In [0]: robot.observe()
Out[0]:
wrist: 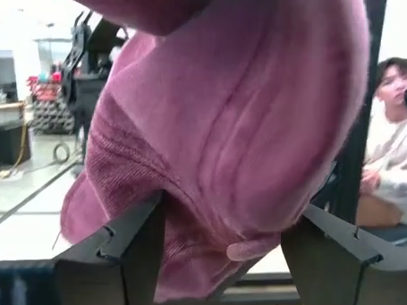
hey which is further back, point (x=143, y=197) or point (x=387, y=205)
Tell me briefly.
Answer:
Point (x=387, y=205) is deeper.
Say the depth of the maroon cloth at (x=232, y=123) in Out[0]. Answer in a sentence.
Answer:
The maroon cloth at (x=232, y=123) in Out[0] sits about 8.5 cm away.
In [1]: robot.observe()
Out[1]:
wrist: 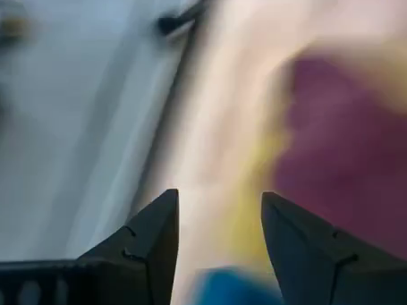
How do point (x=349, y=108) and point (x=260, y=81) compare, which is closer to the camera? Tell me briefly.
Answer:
Point (x=349, y=108) is in front.
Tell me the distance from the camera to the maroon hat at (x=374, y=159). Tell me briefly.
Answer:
24.1 cm, roughly.
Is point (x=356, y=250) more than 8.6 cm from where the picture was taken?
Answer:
no
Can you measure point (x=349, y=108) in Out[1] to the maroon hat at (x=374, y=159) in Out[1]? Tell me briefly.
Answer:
5.2 cm
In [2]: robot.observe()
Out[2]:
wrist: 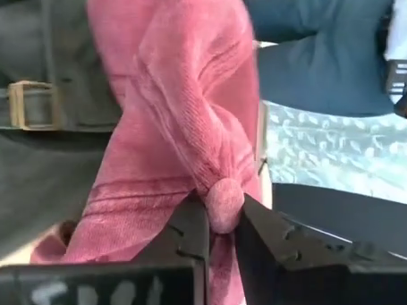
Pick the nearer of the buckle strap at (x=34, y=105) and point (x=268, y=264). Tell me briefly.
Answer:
It's point (x=268, y=264).
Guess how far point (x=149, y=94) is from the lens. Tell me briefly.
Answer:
Approximately 10.3 cm.
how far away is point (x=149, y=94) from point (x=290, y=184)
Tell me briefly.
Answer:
232.3 cm
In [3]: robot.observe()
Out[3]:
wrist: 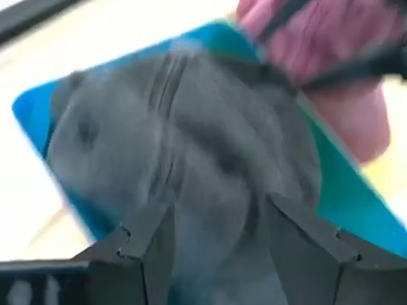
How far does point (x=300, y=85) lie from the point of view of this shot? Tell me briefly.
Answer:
19.7 cm or so.
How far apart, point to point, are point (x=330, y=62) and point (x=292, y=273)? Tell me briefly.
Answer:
That's roughly 19.5 cm.
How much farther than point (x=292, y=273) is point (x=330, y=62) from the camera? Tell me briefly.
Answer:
Depth difference is 14.6 cm.
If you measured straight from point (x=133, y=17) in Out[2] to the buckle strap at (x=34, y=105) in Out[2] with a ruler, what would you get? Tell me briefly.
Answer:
Around 5.7 cm.
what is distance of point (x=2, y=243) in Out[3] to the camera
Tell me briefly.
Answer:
About 18.4 cm from the camera.
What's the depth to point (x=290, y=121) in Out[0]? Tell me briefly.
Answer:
Point (x=290, y=121) in Out[0] sits about 7.8 cm away.
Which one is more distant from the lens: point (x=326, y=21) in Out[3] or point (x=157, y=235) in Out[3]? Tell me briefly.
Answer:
Point (x=326, y=21) in Out[3] is more distant.
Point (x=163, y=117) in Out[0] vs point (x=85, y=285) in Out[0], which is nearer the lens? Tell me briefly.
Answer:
Point (x=85, y=285) in Out[0] is closest.
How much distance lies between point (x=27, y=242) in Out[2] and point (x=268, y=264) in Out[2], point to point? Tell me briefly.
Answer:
10.4 cm
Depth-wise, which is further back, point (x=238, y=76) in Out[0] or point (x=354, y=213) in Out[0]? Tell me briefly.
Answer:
My answer is point (x=354, y=213) in Out[0].
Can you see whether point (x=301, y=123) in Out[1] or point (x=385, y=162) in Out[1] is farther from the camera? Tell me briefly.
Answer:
That would be point (x=301, y=123) in Out[1].
